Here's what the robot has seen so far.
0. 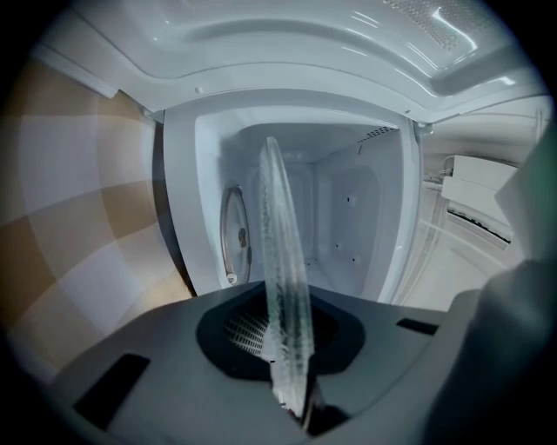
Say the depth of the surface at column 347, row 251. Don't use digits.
two hundred forty millimetres

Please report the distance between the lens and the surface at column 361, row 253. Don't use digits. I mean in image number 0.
one hundred eighty-seven millimetres

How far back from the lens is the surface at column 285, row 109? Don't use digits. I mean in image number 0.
seventy-six millimetres

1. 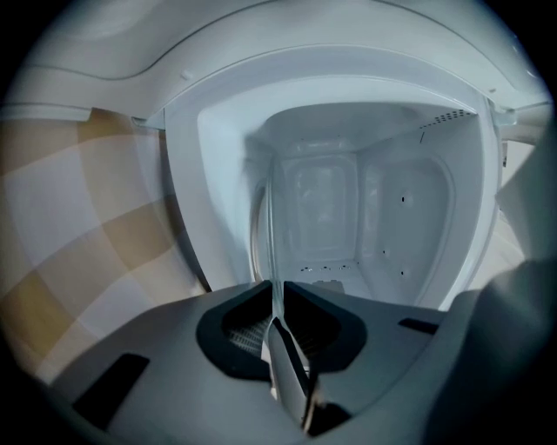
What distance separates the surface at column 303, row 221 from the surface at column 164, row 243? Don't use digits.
three hundred five millimetres

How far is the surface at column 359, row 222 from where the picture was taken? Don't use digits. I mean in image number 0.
one hundred ninety-six millimetres

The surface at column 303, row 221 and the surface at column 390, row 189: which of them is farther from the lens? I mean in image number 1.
the surface at column 303, row 221

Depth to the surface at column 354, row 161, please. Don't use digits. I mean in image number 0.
one hundred sixty-eight millimetres

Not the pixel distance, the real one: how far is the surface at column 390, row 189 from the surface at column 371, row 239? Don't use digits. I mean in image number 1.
one hundred twenty-four millimetres

